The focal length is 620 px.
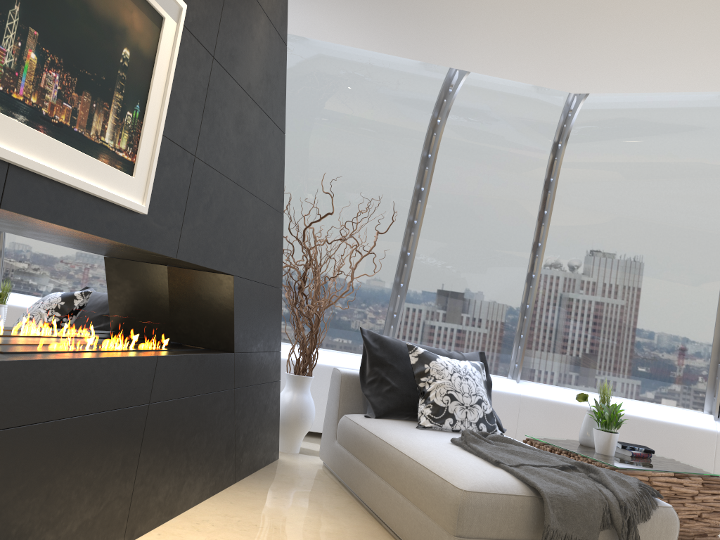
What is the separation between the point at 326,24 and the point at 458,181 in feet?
6.91

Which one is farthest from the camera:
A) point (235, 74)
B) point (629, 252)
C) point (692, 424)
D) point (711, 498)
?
point (629, 252)

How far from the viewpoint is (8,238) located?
216 centimetres

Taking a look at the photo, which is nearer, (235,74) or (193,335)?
(235,74)

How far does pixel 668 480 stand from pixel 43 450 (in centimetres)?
352

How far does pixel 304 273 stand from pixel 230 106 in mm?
1829

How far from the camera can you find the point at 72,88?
1819 millimetres

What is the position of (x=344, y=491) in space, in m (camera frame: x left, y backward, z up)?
(0.10, -3.79, -1.35)

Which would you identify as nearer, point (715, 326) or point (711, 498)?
point (711, 498)

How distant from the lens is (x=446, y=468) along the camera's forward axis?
9.26ft

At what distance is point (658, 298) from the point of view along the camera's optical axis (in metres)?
5.48

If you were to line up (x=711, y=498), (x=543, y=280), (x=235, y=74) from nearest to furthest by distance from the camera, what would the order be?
1. (x=235, y=74)
2. (x=711, y=498)
3. (x=543, y=280)

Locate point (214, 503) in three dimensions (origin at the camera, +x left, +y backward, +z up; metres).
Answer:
(0.74, -3.17, -1.19)

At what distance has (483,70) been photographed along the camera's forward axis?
172 inches

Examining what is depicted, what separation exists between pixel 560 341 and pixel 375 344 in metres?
2.45

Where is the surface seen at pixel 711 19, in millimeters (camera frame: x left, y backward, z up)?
(-1867, -3315, 1333)

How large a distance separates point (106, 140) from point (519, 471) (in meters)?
2.22

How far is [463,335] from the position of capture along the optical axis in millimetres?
5996

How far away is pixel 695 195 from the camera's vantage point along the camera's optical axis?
5243 mm

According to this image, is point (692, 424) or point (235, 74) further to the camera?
point (692, 424)

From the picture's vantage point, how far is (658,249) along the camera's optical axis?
542 centimetres

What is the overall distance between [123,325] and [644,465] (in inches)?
128

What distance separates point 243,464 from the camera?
3688mm
